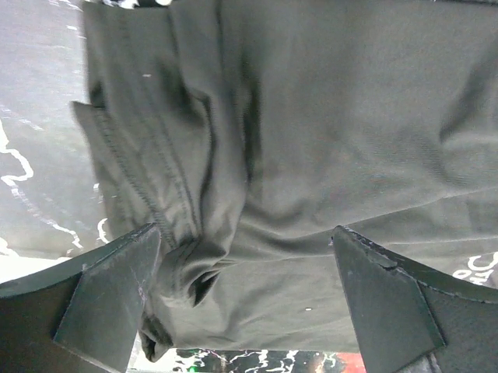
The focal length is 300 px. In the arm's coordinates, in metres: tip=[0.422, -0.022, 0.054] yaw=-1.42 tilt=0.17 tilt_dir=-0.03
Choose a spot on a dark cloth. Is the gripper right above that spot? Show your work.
Dark cloth: at (253, 126)
Going straight down, the gripper lands at: (245, 202)
Gap right in the picture ~ 0.004 m
Gap up in the picture ~ 0.036 m
Picture right, in the arm's axes = (cos(yaw), sin(yaw)) = (cos(-1.42), sin(-1.42)) = (0.150, -0.989)
Picture up, in the arm's axes = (-sin(yaw), cos(yaw)) = (0.989, 0.150)
Move = gap right * picture right + gap up * picture up = 0.004 * (0.150, -0.989) + 0.036 * (0.989, 0.150) = (0.036, 0.001) m
Target = tip + move = (0.422, -0.022) + (0.036, 0.001) = (0.458, -0.021) m
Length of the move = sqrt(0.036**2 + 0.001**2) = 0.036 m
Lined up (within 0.02 m)? 0.036 >= 0.02, so no
